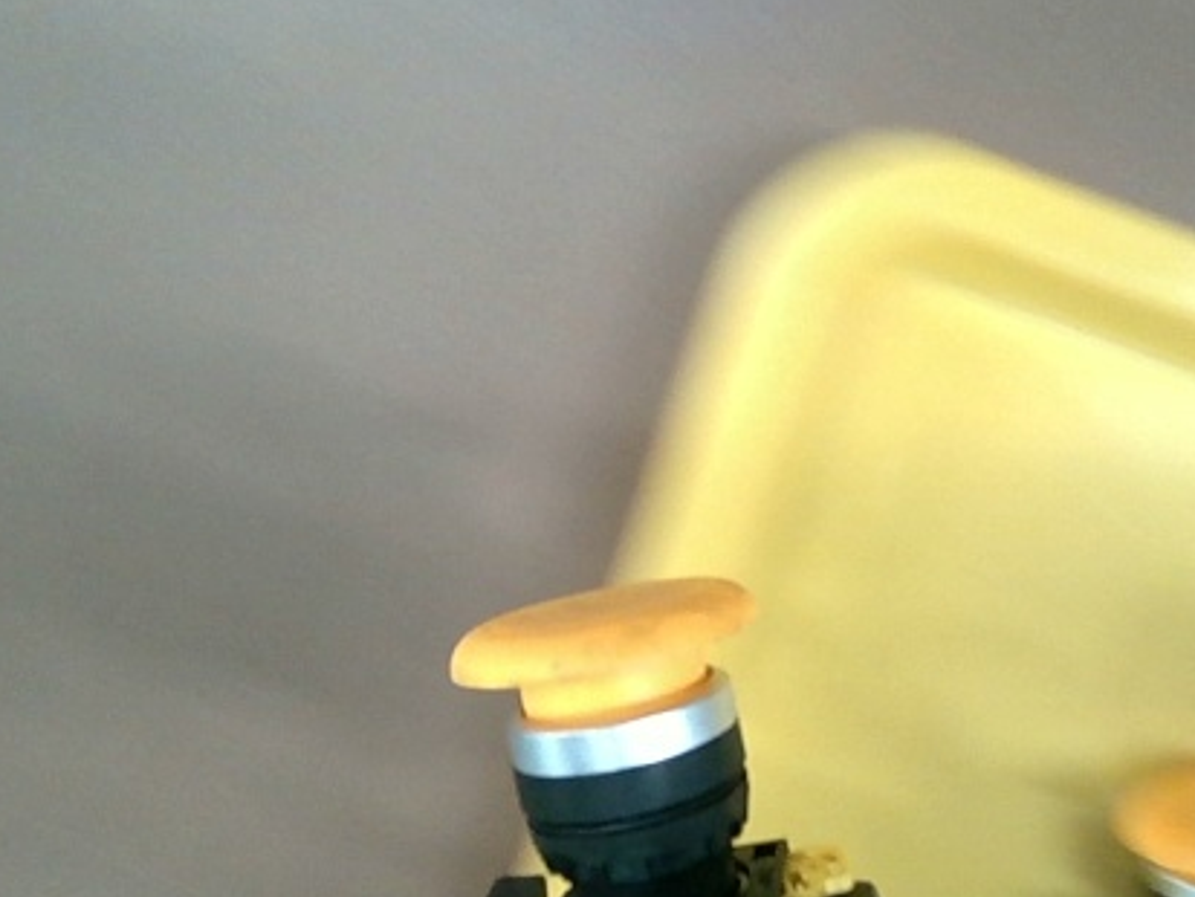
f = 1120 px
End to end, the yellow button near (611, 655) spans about 1.4in.
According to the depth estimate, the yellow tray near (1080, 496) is 9.9in from the camera.
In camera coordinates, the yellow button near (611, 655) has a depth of 5.3in.
